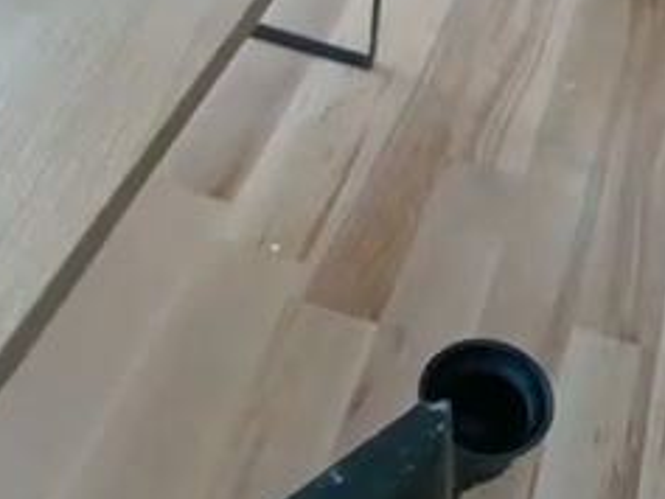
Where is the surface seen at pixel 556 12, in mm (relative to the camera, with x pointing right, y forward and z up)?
(147, 588, 156)

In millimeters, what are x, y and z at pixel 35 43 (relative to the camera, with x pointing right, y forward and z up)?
(-93, 321, 66)

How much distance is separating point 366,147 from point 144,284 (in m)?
0.14

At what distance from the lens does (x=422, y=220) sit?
0.47 meters

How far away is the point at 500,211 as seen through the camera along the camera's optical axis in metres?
0.48

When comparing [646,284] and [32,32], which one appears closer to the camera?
[32,32]

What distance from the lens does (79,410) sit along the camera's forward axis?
400mm

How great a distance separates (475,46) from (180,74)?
0.953 ft

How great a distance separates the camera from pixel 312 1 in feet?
1.91

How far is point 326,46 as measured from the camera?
21.73 inches

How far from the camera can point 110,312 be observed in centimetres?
43.1

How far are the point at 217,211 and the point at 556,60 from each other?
23.6 cm

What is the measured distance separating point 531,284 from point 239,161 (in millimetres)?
165

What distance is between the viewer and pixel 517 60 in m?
0.56

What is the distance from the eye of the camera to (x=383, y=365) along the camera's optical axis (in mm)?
417

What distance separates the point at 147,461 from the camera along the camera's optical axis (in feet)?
1.27

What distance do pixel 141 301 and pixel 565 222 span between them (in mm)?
215

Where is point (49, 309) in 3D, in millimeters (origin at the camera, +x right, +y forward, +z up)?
(-75, 266, -17)

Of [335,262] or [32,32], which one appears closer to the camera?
[32,32]
